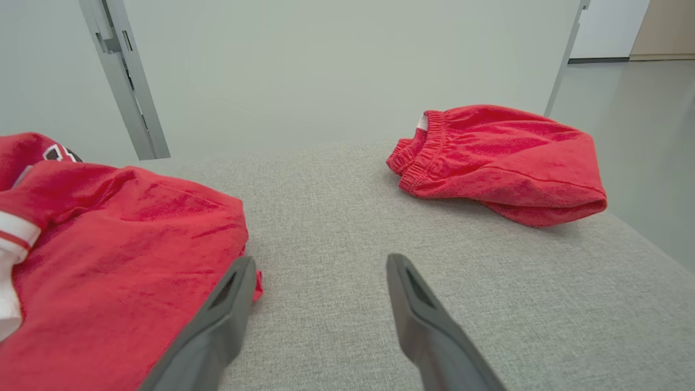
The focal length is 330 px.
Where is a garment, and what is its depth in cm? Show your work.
Pixel: (490, 154)
Edges: (411, 139), (603, 188)
Size in pixels = √((603 - 411)² + (188 - 139)²) = 198 px
Actual size ≈ 16.7 cm
Distance from the camera = focal length × actual size / size in pixels = 330 × 16.7 / 198 = 27.8 cm
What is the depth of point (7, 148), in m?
0.21
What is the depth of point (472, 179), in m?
0.28
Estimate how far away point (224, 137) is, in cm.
77.2
